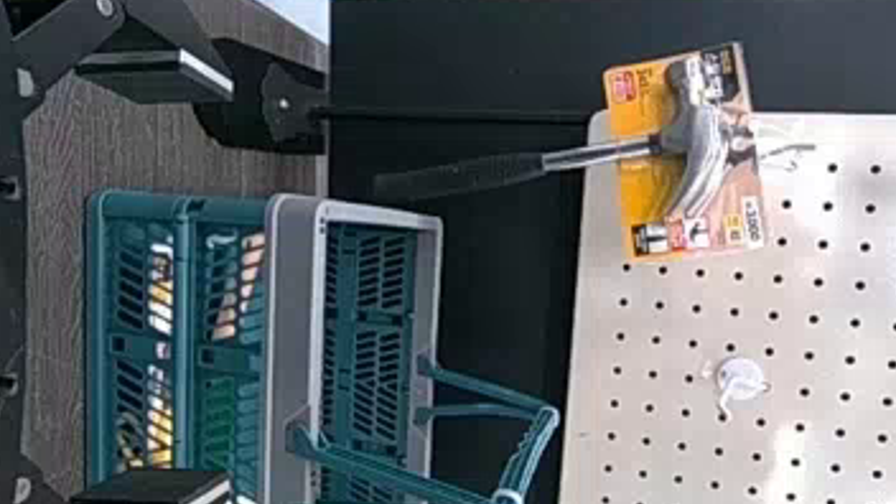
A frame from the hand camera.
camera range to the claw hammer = 334 mm.
